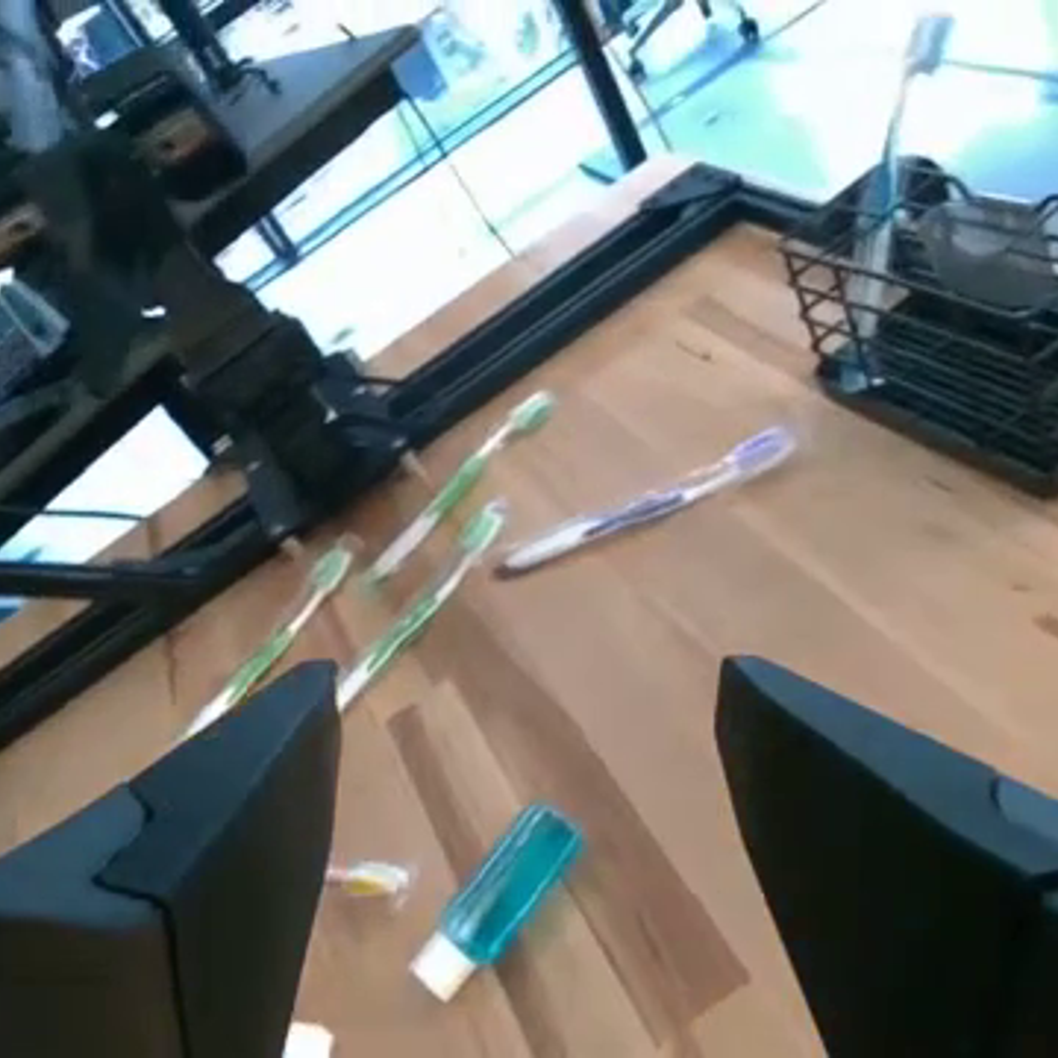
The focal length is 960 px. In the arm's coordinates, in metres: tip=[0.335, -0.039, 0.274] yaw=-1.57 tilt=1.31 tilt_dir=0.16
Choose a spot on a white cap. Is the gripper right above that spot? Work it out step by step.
White cap: pixel (445, 968)
Going straight down, the gripper lands: below the picture
Offset right in the picture ~ -0.168 m
Offset up in the picture ~ 0.125 m
Picture right, in the arm's axes = (cos(yaw), sin(yaw)) = (cos(-1.57), sin(-1.57)) = (0.001, -1.000)
Picture up, in the arm's axes = (-sin(yaw), cos(yaw)) = (1.000, 0.001)
Move = offset right * picture right + offset up * picture up = -0.168 * (0.001, -1.000) + 0.125 * (1.000, 0.001) = (0.125, 0.168) m
Target = tip + move = (0.335, -0.039) + (0.125, 0.168) = (0.460, 0.129) m
Length of the move = sqrt(0.125**2 + 0.168**2) = 0.209 m
Lined up (within 0.02 m)? 0.209 >= 0.02, so no
